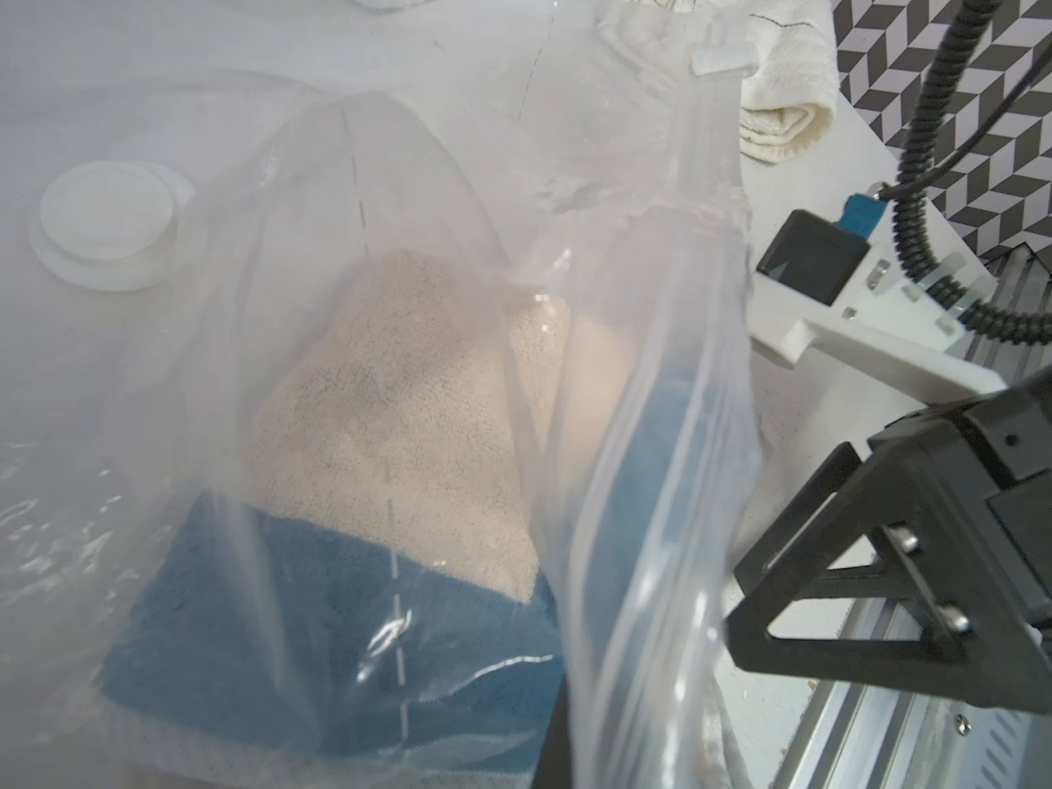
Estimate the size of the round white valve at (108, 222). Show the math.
Physical size ≈ 5.2 cm
Opposite edges: (87, 289), (128, 162)
Size in the image = √((128 - 87)² + (289 - 162)²) = 133 px
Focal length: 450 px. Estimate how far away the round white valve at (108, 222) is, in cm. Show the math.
Depth = focal length · physical size / size in the image = 450 · 5.2 / 133 = 17.6 cm
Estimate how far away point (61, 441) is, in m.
0.15
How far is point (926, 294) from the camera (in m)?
0.15
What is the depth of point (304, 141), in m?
0.21
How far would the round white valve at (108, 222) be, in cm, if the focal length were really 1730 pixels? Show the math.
Depth = focal length · physical size / size in the image = 1730 · 5.2 / 133 = 67.6 cm
